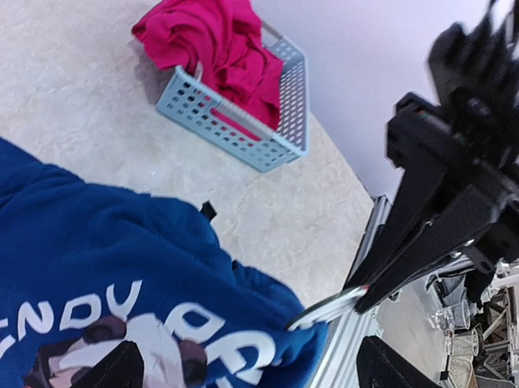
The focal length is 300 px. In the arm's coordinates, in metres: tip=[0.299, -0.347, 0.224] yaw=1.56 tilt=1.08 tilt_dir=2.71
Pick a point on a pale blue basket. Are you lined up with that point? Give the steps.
Pale blue basket: at (188, 102)
Where the gripper would land if lowered straight down: (107, 344)
Offset right in the image ~ 0.030 m
Offset up in the image ~ 0.277 m
Image right, in the arm's axes = (cos(yaw), sin(yaw)) = (cos(1.56), sin(1.56)) = (0.011, 1.000)
Image up, in the arm's axes = (-sin(yaw), cos(yaw)) = (-1.000, 0.011)
Move = offset right * image right + offset up * image up = 0.030 * (0.011, 1.000) + 0.277 * (-1.000, 0.011) = (-0.277, 0.033) m
Goal = tip + move = (0.299, -0.347) + (-0.277, 0.033) = (0.022, -0.314) m
Distance to move = sqrt((-0.277)**2 + 0.033**2) = 0.279 m
Lined up (within 0.02 m)? 0.279 >= 0.02, so no
